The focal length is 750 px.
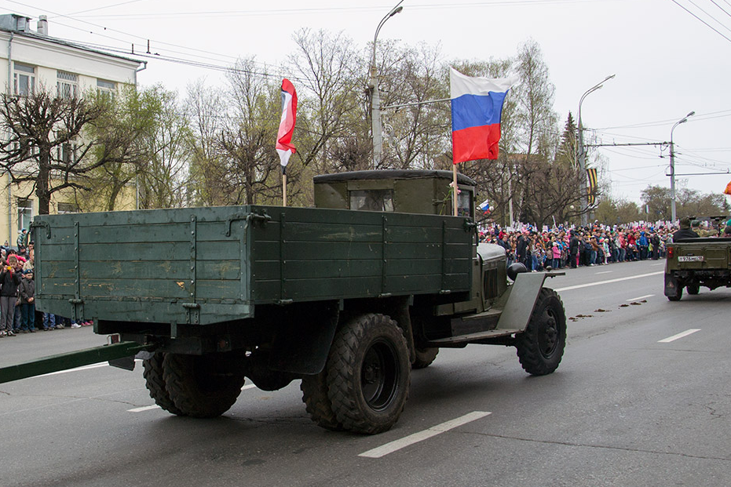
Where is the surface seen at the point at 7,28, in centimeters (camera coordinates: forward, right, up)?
(4093, -1969, 1183)

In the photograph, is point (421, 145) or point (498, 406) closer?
point (498, 406)

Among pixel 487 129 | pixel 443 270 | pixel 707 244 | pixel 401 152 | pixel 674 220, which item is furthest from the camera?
pixel 674 220

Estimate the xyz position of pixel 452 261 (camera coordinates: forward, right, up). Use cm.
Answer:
(709, 83, -17)

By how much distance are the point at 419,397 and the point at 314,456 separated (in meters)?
2.24

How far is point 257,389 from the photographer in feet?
26.9

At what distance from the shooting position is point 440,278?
6.90 meters

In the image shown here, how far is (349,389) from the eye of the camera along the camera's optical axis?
5.76 meters

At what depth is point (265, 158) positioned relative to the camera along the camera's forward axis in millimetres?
30160

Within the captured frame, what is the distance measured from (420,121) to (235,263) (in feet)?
114

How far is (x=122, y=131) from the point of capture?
31602 millimetres

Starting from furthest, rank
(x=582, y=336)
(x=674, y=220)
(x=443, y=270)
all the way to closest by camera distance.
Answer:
1. (x=674, y=220)
2. (x=582, y=336)
3. (x=443, y=270)

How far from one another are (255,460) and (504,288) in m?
4.40

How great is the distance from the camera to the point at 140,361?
980cm

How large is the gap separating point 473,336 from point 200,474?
3429mm

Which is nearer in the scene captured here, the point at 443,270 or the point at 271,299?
the point at 271,299

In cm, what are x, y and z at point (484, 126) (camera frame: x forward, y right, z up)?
(867, 139, 136)

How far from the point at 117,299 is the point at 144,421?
1.69 metres

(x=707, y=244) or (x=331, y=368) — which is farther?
(x=707, y=244)

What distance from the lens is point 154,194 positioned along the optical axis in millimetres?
45727

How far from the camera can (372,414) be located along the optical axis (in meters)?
5.96

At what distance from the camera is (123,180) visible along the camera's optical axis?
116 feet

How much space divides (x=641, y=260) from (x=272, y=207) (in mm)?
40113
